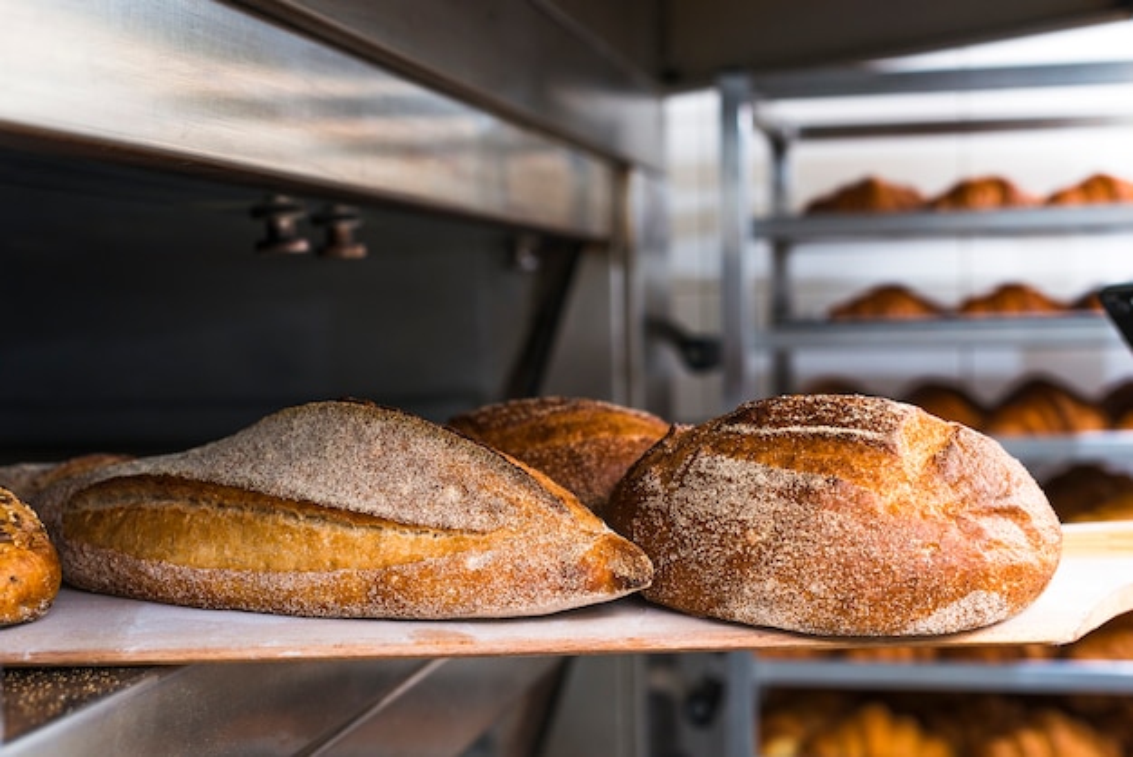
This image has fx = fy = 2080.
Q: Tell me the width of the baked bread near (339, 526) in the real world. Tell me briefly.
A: Something like 0.104 meters.
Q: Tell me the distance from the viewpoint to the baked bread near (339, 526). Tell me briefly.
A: That's 1.019 meters.
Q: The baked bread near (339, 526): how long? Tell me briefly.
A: Looks like 0.300 meters.
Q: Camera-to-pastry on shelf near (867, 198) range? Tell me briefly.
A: Somewhere near 2.051 meters.
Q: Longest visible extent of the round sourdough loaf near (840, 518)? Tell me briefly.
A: Probably 0.220 meters.
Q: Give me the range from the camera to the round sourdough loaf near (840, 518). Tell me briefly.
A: The round sourdough loaf near (840, 518) sits about 1.009 meters away.
